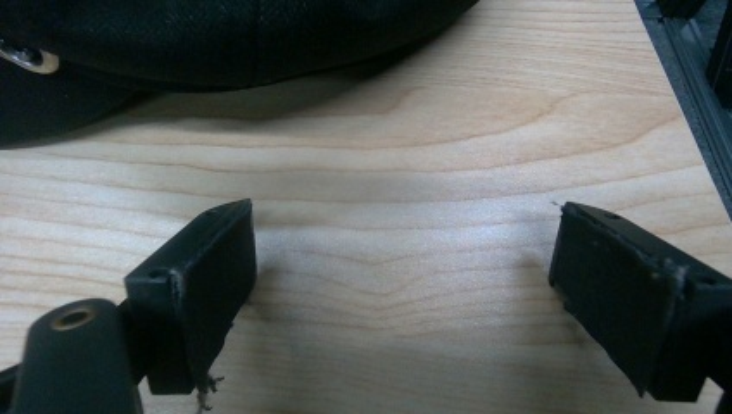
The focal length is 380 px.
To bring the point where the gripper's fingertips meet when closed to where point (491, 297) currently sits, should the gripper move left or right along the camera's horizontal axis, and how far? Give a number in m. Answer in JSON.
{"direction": "right", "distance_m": 0.027}

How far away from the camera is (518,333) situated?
0.333 feet

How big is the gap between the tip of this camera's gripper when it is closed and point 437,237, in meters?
0.013

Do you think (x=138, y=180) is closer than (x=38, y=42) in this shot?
No

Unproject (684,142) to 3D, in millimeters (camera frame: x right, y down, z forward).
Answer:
(113, -23, 132)

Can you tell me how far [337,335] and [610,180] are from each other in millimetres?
102

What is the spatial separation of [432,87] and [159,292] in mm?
117

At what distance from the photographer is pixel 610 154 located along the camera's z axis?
129mm

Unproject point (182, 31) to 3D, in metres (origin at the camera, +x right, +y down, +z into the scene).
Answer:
(-0.040, -0.038, 0.080)

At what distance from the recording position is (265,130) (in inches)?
5.17

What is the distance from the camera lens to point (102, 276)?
0.107 meters

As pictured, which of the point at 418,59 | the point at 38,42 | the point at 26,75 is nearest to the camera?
the point at 38,42

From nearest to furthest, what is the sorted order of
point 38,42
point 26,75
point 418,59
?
1. point 38,42
2. point 26,75
3. point 418,59

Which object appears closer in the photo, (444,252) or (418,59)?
(444,252)

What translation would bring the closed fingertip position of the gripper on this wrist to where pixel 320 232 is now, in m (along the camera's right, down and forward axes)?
(-0.022, 0.001, 0.002)

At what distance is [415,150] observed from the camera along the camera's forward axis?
128 millimetres

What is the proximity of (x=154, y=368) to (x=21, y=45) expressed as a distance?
9.6 centimetres

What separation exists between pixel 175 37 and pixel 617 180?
0.444ft

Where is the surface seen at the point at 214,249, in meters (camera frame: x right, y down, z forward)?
(-0.029, 0.008, 0.072)

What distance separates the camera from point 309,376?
0.314 ft

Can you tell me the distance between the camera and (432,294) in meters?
0.106

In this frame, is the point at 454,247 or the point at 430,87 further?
the point at 430,87

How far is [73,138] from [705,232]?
21.0 cm

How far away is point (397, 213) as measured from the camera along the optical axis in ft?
0.385

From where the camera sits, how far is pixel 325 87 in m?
0.141

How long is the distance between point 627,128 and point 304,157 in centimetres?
11.5

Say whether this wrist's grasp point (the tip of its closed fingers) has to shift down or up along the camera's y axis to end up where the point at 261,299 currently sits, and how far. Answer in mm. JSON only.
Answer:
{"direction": "down", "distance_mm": 19}
